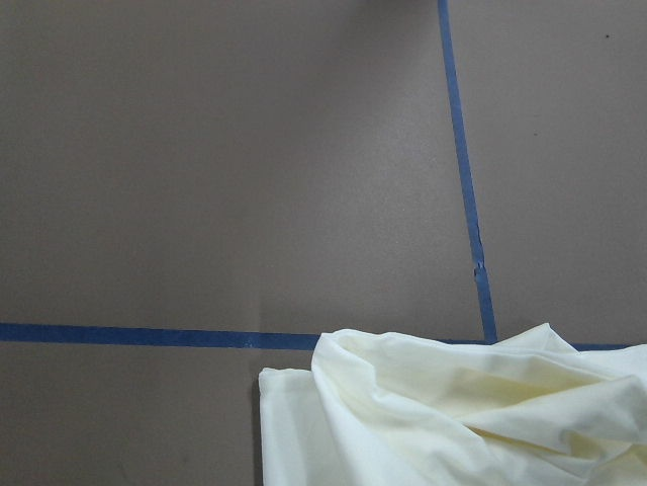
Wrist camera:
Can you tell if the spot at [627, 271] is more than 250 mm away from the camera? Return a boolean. True
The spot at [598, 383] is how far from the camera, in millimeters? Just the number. 274
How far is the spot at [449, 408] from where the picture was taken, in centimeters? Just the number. 29
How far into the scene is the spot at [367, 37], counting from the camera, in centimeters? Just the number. 41
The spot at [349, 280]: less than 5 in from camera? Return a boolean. False
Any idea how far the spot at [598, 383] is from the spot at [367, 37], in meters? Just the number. 0.32
